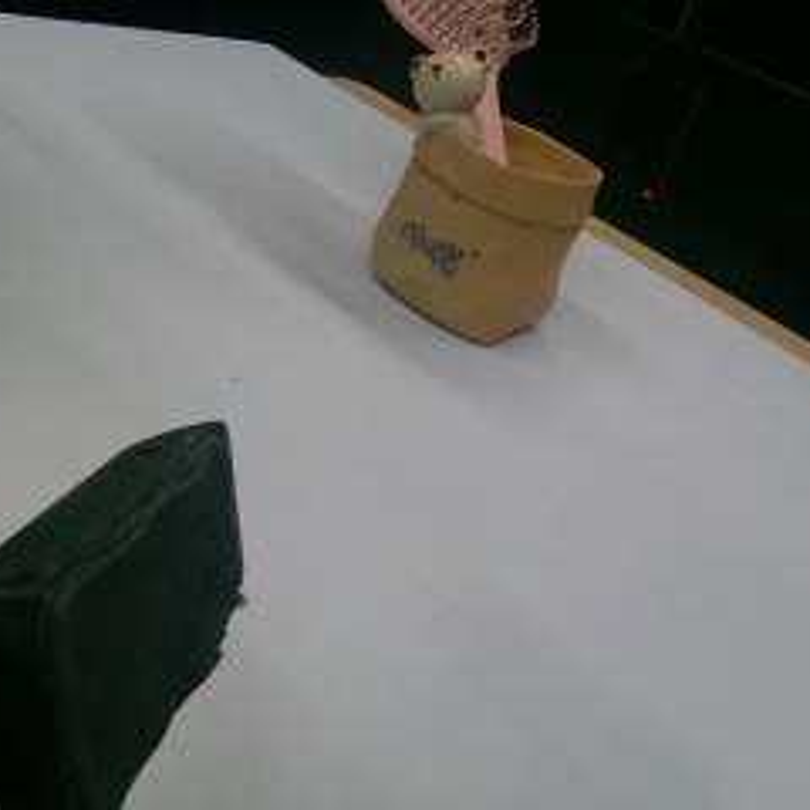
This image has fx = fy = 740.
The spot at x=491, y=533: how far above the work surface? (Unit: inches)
It's 0.0 inches up.

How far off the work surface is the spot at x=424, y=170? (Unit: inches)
Its height is 2.3 inches.

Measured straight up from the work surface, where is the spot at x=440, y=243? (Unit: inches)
Its height is 1.4 inches.

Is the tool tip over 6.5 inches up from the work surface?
nope

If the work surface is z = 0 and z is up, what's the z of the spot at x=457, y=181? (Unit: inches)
It's 2.5 inches up.

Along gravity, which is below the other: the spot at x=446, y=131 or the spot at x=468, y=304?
It's the spot at x=468, y=304.

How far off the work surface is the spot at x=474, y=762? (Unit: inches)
It's 0.0 inches up.

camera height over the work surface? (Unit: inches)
It's 5.9 inches up.

